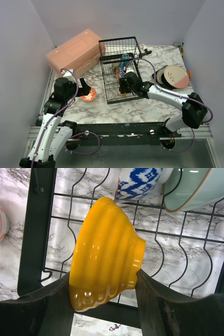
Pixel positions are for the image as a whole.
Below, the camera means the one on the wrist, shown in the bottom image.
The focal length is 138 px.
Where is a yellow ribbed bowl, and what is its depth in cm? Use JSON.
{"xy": [105, 248], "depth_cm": 10.5}
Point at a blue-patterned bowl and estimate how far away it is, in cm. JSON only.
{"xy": [140, 182], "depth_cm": 13.5}
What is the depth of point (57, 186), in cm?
24.5
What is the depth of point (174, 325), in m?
0.060
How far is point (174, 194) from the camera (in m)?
0.195
